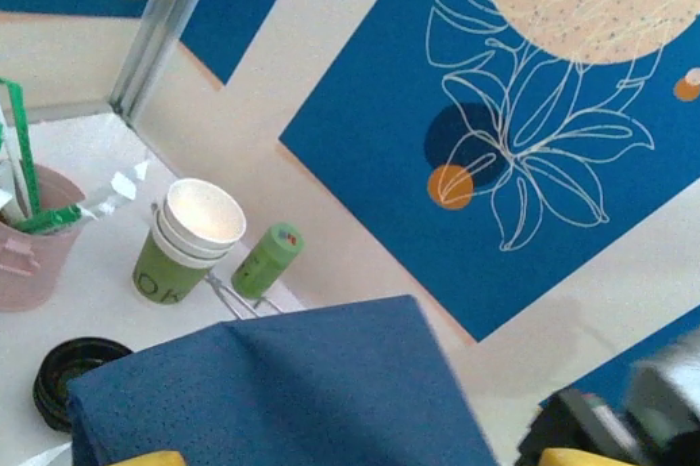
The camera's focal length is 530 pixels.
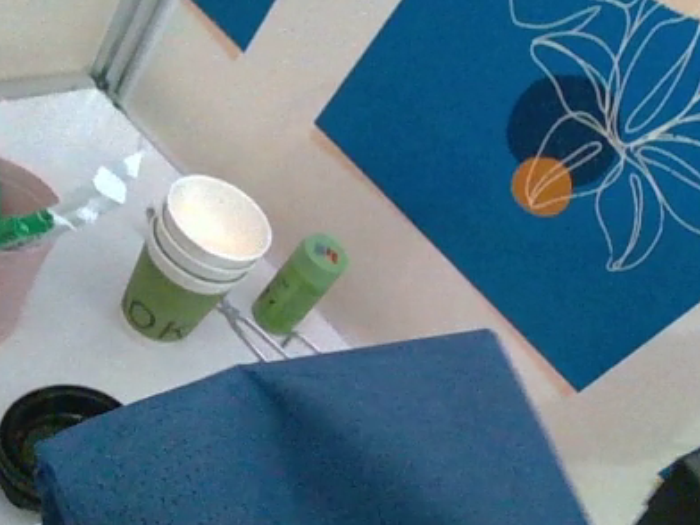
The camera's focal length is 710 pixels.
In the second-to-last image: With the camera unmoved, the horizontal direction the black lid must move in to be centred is right.
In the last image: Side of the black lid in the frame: left.
